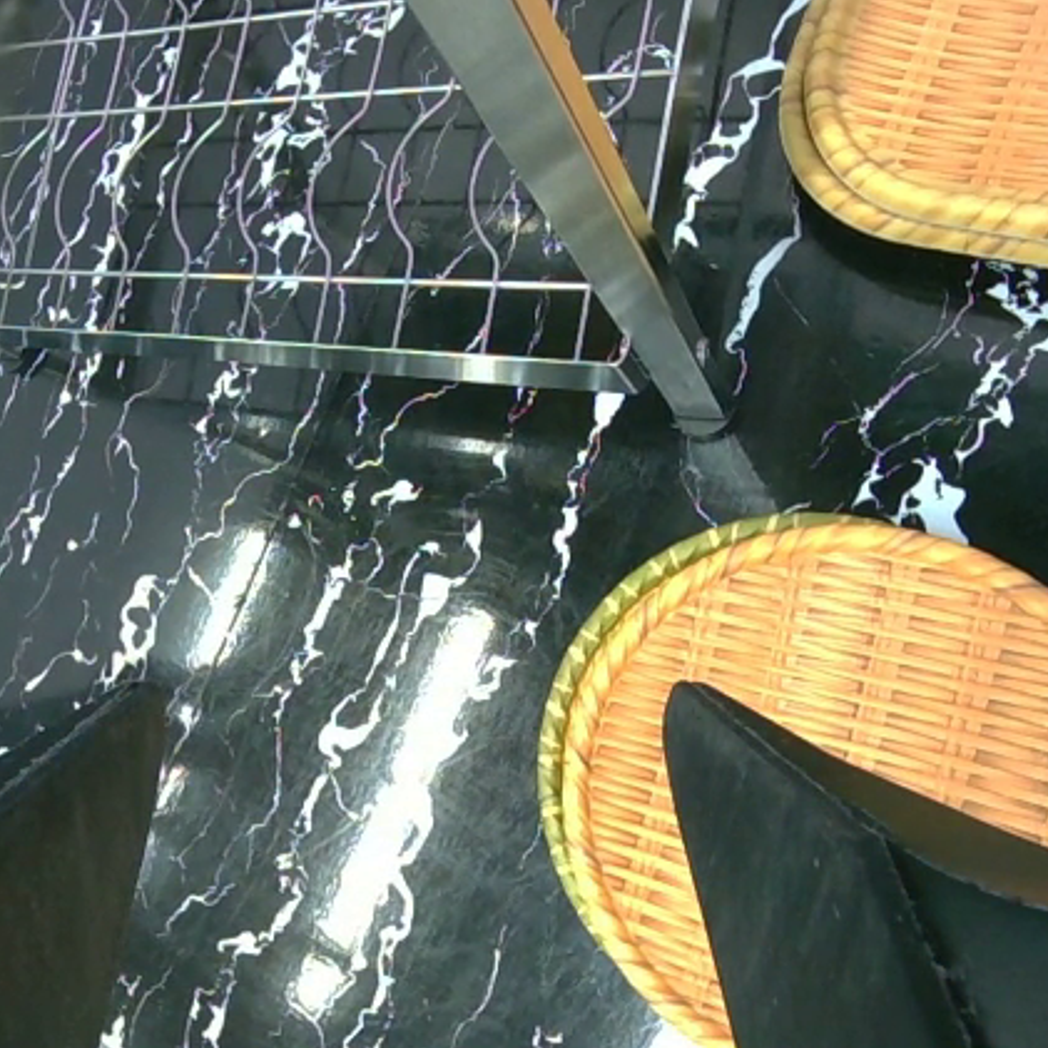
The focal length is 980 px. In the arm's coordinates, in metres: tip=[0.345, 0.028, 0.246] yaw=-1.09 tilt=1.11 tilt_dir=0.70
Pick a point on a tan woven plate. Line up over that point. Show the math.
Tan woven plate: pixel (979, 113)
Going straight down, the gripper lands at: (682, 742)
Offset right in the image ≈ 0.116 m
Offset up in the image ≈ 0.202 m
Image right, in the arm's axes = (cos(yaw), sin(yaw)) = (cos(-1.09), sin(-1.09)) = (0.462, -0.887)
Image up, in the arm's axes = (-sin(yaw), cos(yaw)) = (0.887, 0.462)
Move = offset right × image right + offset up × image up = 0.116 × (0.462, -0.887) + 0.202 × (0.887, 0.462) = (0.233, -0.010) m
Goal = tip + move = (0.345, 0.028) + (0.233, -0.010) = (0.578, 0.018) m
Distance to move = √(0.233² + (-0.010)²) = 0.233 m
Lined up before moving (within 0.02 m)? 0.233 ≥ 0.02, so no
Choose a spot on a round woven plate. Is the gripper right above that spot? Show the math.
Round woven plate: pixel (907, 653)
Going straight down, the gripper lands at: (682, 742)
Offset right in the image ≈ 0.077 m
Offset up in the image ≈ 0.026 m
Image right, in the arm's axes = (cos(yaw), sin(yaw)) = (cos(-1.09), sin(-1.09)) = (0.462, -0.887)
Image up, in the arm's axes = (-sin(yaw), cos(yaw)) = (0.887, 0.462)
Move = offset right × image right + offset up × image up = 0.077 × (0.462, -0.887) + 0.026 × (0.887, 0.462) = (0.059, -0.056) m
Goal = tip + move = (0.345, 0.028) + (0.059, -0.056) = (0.404, -0.028) m
Distance to move = √(0.059² + (-0.056)²) = 0.081 m
Lined up (within 0.02 m)? 0.081 ≥ 0.02, so no
